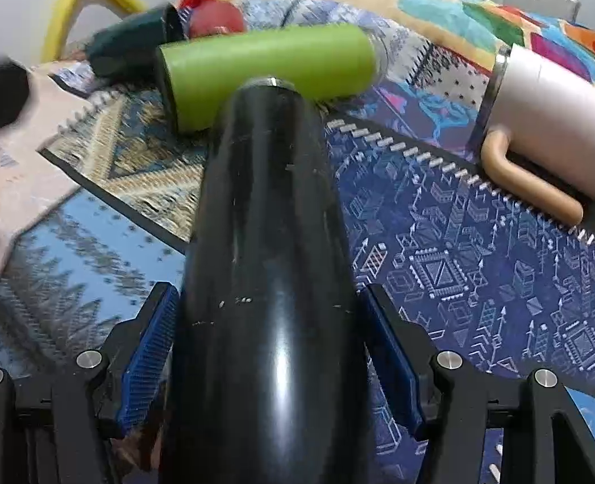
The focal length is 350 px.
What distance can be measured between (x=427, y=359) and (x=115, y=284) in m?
0.147

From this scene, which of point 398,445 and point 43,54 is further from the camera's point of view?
point 43,54

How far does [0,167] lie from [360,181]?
0.283m

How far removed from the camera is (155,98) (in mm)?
268

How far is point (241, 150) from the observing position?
0.388 feet

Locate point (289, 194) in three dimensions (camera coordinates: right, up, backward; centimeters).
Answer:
(-0.2, 1.4, -10.5)

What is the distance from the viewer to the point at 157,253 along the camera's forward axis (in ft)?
0.566

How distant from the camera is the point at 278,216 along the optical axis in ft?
0.320

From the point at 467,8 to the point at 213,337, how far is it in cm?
71.1

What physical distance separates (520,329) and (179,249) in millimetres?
188

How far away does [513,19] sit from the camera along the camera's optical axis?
54.3cm

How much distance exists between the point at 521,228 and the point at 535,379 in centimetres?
16.9

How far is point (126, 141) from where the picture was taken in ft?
0.760

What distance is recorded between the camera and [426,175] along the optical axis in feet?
0.735

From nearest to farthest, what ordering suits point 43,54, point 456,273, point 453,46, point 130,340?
point 130,340, point 456,273, point 453,46, point 43,54

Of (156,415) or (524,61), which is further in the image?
(524,61)

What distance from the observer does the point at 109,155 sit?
22.1 centimetres

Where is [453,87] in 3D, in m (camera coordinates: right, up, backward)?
(0.235, 0.218, -0.446)

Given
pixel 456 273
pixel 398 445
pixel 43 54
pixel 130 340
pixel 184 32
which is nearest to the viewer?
pixel 130 340

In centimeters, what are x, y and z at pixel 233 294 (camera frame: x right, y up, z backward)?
(-1.5, -1.3, -8.3)

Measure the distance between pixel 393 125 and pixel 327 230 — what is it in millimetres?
192

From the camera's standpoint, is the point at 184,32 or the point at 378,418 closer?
the point at 378,418

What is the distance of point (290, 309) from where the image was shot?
0.261 ft
